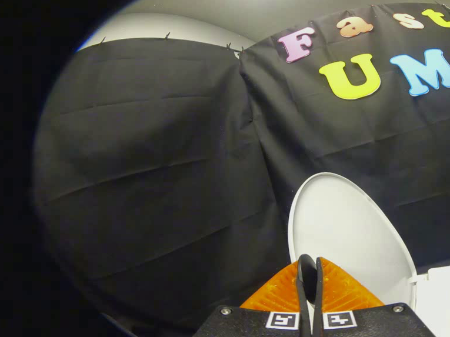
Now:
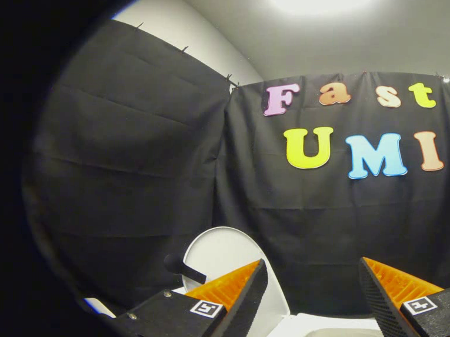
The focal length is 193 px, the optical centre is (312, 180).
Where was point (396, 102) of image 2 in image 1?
[419, 24]
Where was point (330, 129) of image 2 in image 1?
[369, 55]
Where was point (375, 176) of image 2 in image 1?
[437, 89]
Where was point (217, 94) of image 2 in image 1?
[225, 61]
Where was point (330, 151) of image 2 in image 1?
[379, 75]
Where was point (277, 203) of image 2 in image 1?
[344, 146]
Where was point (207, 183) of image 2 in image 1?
[254, 149]
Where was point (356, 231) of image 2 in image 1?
[439, 156]
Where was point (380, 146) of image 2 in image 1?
[427, 61]
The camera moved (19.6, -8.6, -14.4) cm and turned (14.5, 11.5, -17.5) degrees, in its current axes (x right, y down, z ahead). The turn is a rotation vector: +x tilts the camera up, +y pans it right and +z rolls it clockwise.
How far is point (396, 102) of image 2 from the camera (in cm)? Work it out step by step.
Same point in image 1: (419, 24)
Lens distortion: too large to triangulate
Depth ~ 116.0 cm
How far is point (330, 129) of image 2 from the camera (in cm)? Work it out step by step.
Same point in image 1: (369, 55)
Lens distortion: too large to triangulate
Depth ~ 116.9 cm
